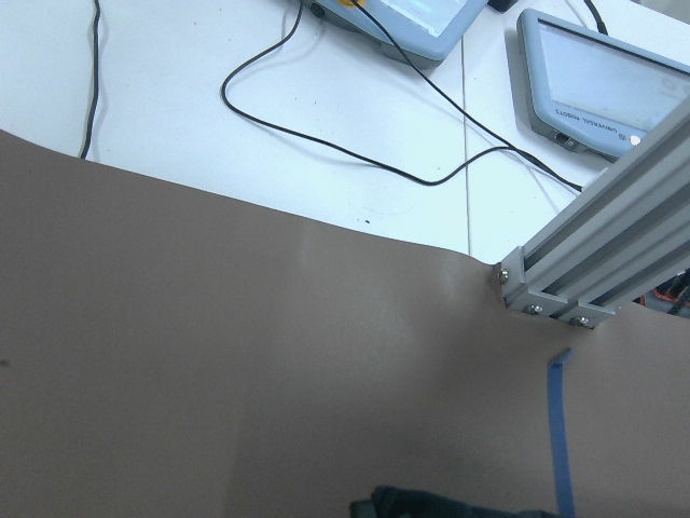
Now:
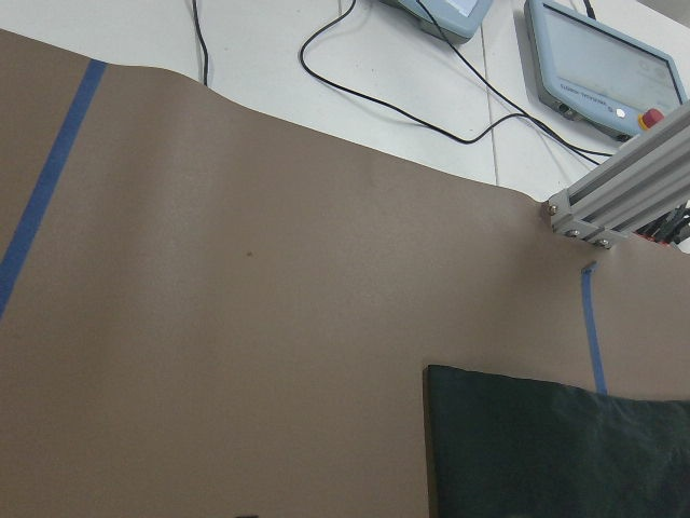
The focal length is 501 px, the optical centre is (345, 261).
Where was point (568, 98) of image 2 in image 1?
[566, 126]
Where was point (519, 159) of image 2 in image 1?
[500, 201]
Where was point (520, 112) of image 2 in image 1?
[504, 145]
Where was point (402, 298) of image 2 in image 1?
[246, 420]
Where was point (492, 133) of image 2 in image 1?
[466, 171]
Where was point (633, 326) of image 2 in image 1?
[629, 445]
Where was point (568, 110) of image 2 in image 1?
[568, 140]
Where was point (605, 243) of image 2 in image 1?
[584, 321]
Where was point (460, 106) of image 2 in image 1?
[426, 140]
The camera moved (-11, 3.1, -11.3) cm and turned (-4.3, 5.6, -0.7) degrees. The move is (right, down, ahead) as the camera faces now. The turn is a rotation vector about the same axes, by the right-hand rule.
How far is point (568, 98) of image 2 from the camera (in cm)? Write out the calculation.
Same point in image 1: (566, 126)
Lens distortion: small
Corrected for the turn = (566, 126) rotated by (4.3, -5.6, 0.7) degrees = (516, 93)
Disparity in x = 516 − 568 = -52 px
Pixels from centre = 516 − 345 = 171 px
Depth = (focal length × move right − pixels from centre × move ahead) ÷ disparity = (501 × (-11) − 171 × (-11.3)) ÷ (-52) = (-5511 − (-1932.3)) ÷ (-52) = -3578.7 ÷ (-52) = 68.8 cm
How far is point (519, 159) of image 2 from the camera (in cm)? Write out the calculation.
Same point in image 1: (500, 201)
Lens distortion: small
Corrected for the turn = (500, 201) rotated by (4.3, -5.6, 0.7) degrees = (450, 166)
Disparity in x = 450 − 519 = -69 px
Pixels from centre = 450 − 345 = 105 px
Depth = (focal length × move right − pixels from centre × move ahead) ÷ disparity = (501 × (-11) − 105 × (-11.3)) ÷ (-69) = (-5511 − (-1186.5)) ÷ (-69) = -4324.5 ÷ (-69) = 62.7 cm
